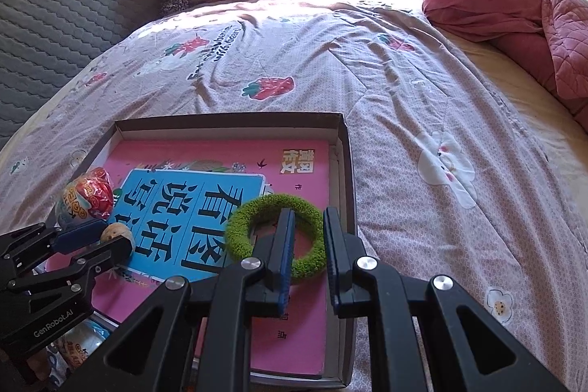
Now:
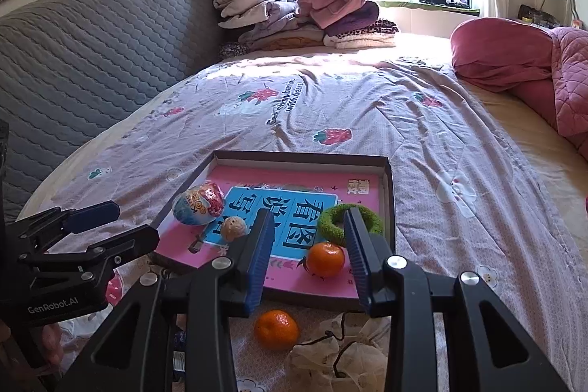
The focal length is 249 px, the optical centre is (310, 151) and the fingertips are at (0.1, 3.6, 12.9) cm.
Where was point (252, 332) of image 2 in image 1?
out of view
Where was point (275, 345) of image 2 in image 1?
out of view
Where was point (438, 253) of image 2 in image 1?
[428, 274]
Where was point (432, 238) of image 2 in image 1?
[416, 249]
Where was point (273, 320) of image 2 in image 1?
out of view
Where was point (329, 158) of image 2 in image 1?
[258, 119]
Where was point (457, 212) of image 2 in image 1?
[453, 202]
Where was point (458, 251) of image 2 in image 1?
[459, 269]
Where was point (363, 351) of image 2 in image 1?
out of view
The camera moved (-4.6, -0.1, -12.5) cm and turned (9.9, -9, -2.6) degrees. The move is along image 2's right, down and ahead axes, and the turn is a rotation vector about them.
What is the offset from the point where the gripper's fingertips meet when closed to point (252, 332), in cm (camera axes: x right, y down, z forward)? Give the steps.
In image 1: out of view, so can't triangulate
Depth: about 18.7 cm
Right of the camera: about -5.5 cm
Down from the camera: about 17.3 cm
From the fingertips = (right, down, depth) - fingertips = (-5.5, 17.3, 18.7) - (0.1, 3.6, 12.9) = (-5.6, 13.7, 5.8) cm
Between the fingers? no
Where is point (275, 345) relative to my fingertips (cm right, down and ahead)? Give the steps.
In image 1: out of view, so can't triangulate
Depth: about 16.4 cm
Right of the camera: about -3.1 cm
Down from the camera: about 16.6 cm
From the fingertips = (right, down, depth) - fingertips = (-3.1, 16.6, 16.4) - (0.1, 3.6, 12.9) = (-3.2, 13.0, 3.5) cm
Between the fingers? no
